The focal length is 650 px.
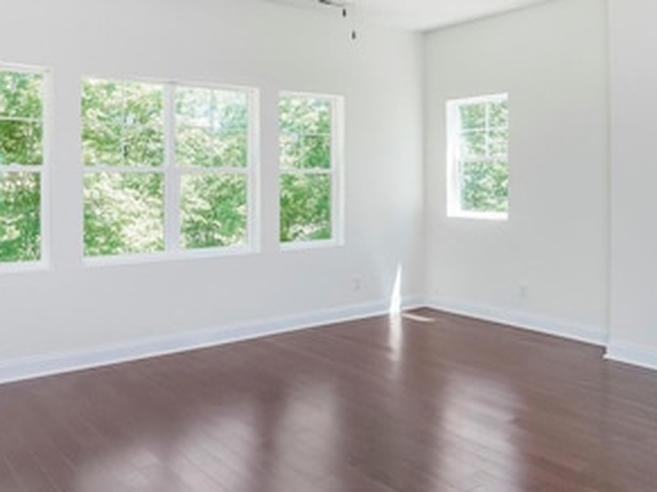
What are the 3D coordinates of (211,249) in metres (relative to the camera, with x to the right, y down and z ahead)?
(-1.00, 0.01, 5.47)

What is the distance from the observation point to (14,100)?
14.1 ft

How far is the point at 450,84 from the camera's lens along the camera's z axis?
21.6 ft

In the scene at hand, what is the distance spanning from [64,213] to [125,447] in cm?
189

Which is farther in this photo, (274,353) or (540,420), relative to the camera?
(274,353)

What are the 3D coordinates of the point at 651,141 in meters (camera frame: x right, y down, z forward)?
(2.38, -0.80, 4.89)

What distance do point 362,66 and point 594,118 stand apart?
7.15 feet

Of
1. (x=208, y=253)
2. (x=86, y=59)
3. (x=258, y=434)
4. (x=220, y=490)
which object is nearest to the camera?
(x=220, y=490)

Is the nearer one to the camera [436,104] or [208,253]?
[208,253]

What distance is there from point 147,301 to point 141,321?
16cm

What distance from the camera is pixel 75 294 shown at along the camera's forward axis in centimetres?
466

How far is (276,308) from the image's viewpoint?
231 inches

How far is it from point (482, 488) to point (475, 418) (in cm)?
88

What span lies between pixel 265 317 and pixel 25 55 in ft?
9.47

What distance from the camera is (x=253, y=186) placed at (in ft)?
18.6

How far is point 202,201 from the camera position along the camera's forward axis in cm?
538

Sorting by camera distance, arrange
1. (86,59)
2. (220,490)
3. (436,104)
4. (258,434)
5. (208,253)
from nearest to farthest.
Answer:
(220,490), (258,434), (86,59), (208,253), (436,104)

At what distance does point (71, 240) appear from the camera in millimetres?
4587

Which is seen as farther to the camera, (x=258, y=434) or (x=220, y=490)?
(x=258, y=434)

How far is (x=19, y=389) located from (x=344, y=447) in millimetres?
2227

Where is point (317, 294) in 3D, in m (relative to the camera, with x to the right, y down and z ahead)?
(-0.12, 0.43, 6.15)

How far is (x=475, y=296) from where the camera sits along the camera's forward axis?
260 inches

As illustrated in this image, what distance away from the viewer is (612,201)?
17.1 ft
